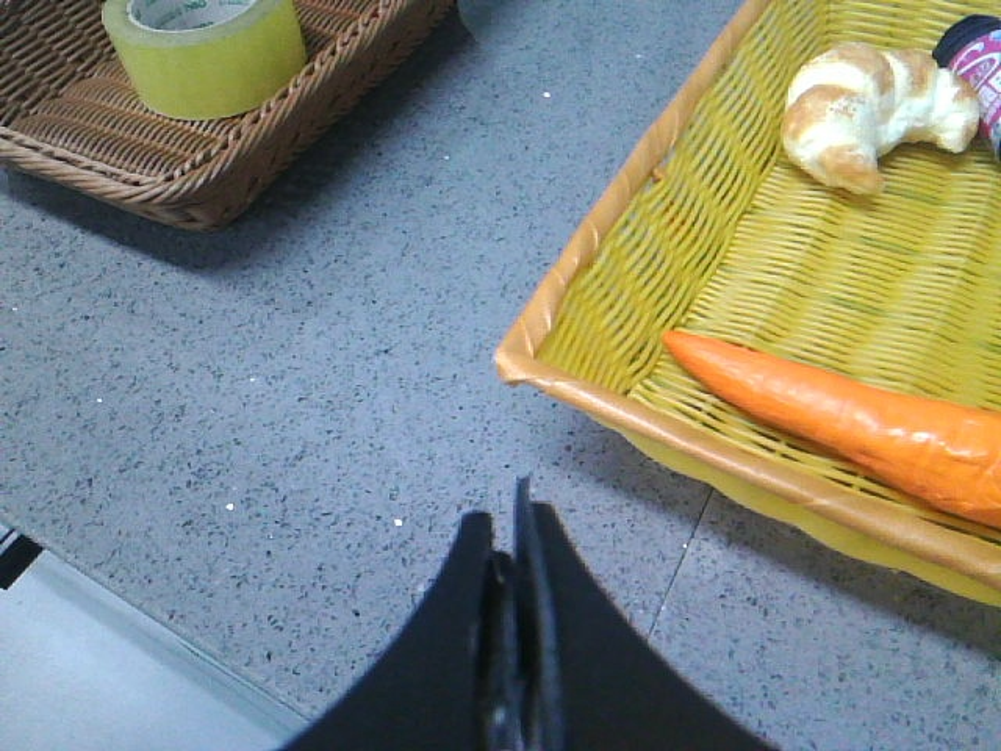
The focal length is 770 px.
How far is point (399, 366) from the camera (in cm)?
36.9
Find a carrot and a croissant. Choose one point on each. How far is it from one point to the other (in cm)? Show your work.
Carrot: pixel (846, 413), depth ≈ 28.8 cm
Croissant: pixel (876, 99), depth ≈ 39.0 cm
Difference in the image plane ≈ 16.2 cm
Depth difference = 39.0 − 28.8 = 10.2 cm
Total distance = √(difference in the image plane² + depth difference²) = √(16.2² + 10.2²) = 19.1 cm
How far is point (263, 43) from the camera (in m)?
0.454
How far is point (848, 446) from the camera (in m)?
0.287
